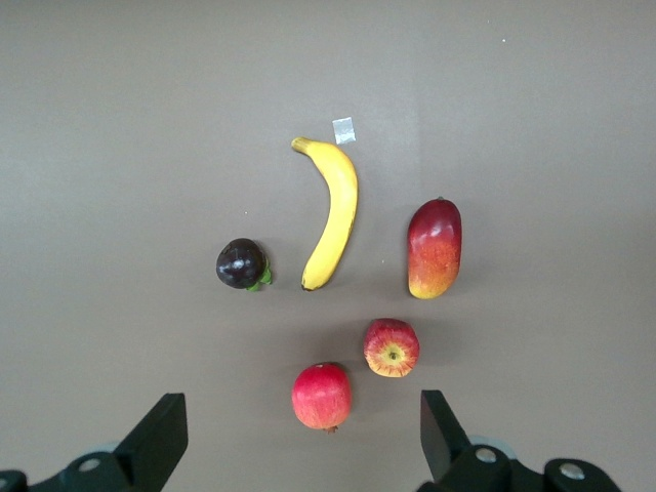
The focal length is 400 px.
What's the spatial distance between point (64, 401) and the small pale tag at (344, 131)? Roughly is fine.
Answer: approximately 56 centimeters
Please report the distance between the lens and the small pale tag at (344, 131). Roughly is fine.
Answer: approximately 49 centimeters
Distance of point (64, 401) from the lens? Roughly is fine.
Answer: approximately 58 centimeters
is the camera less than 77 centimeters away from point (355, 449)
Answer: yes
